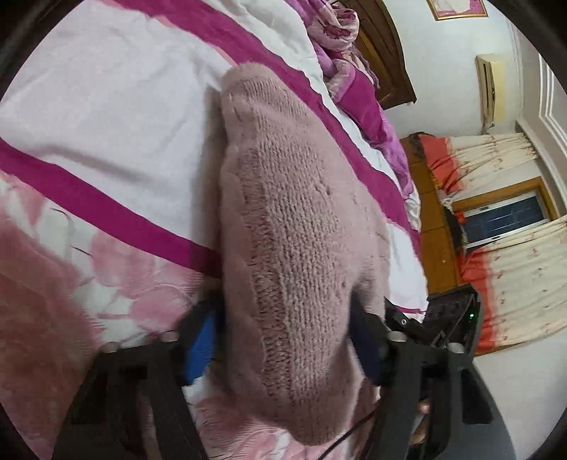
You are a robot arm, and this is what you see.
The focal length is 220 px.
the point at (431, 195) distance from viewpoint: 164 cm.
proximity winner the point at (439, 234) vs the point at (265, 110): The point at (265, 110).
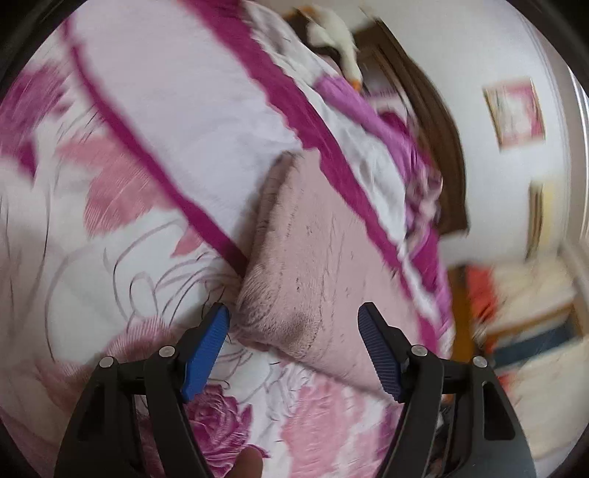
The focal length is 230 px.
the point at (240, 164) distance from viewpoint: 17 cm.
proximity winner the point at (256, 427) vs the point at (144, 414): The point at (144, 414).
